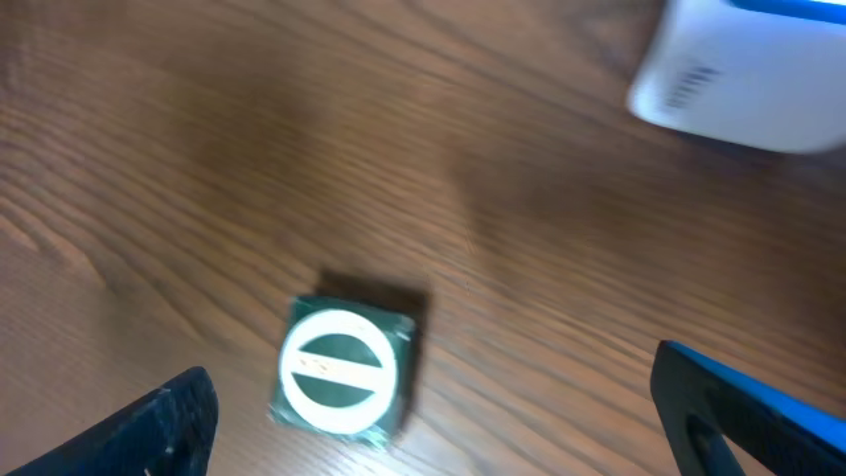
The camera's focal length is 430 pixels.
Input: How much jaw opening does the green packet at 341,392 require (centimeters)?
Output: 6.4 cm
